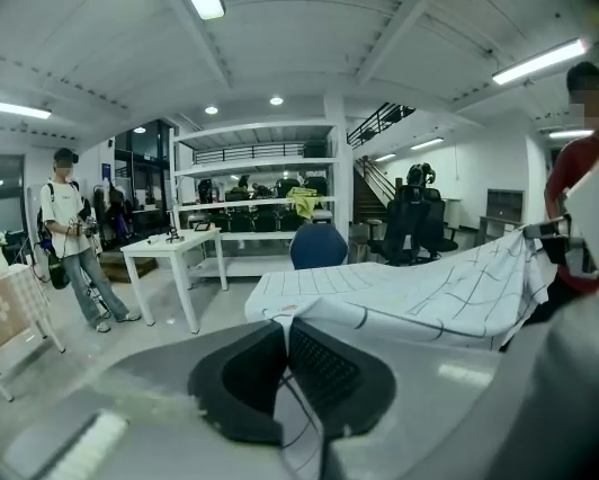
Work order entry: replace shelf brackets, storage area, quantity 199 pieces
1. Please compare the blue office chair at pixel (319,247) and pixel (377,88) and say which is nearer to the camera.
The blue office chair at pixel (319,247).
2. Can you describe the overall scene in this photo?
This is a wide-angle indoor view of a workshop-like room with white shelving, a small white table, several chairs and a staircase at the back. A person in a light T-shirt stands on the left and someone in a red top is partly visible on the right. In the foreground, a gripper is at a white cloth with a grid pattern.
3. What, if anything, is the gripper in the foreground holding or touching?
The black gripper jaws are pinching part of a white cloth with dark grid lines.
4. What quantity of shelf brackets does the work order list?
199 pieces
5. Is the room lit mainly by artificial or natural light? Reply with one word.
Artificial
